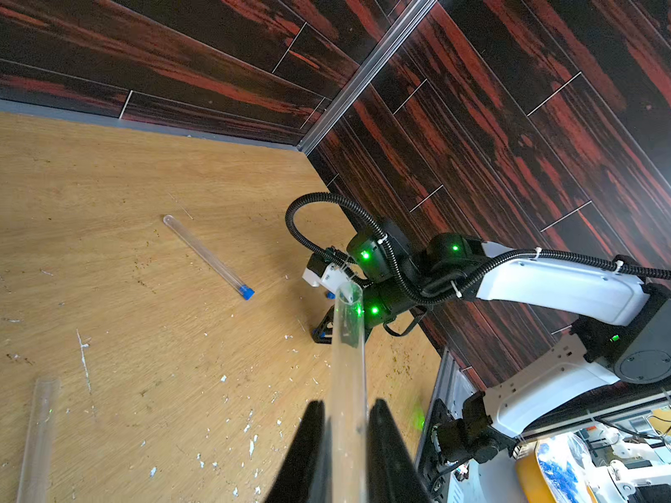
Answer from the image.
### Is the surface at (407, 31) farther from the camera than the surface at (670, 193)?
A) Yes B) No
A

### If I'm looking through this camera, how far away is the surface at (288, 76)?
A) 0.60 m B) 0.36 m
A

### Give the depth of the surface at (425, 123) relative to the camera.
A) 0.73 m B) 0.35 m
A

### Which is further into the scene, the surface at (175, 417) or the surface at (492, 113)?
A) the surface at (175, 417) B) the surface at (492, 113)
B

